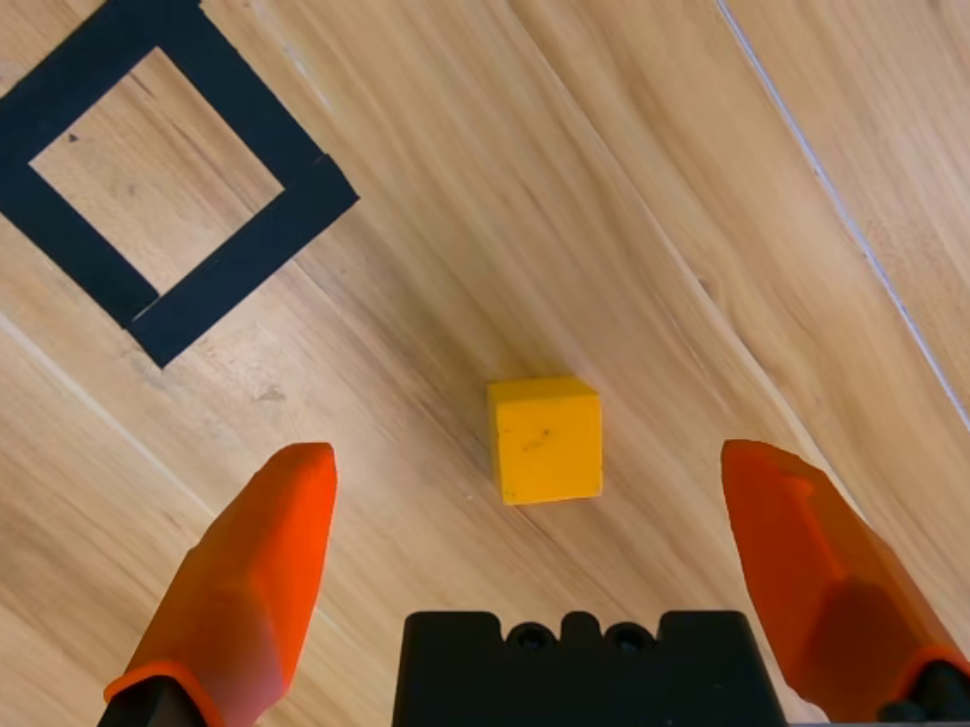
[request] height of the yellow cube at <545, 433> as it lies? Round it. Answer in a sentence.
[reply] As it sits, the yellow cube at <545, 433> is 4 centimetres tall.
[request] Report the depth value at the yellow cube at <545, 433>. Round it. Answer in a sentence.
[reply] From the viewpoint of this photo, the yellow cube at <545, 433> is 25 centimetres away.
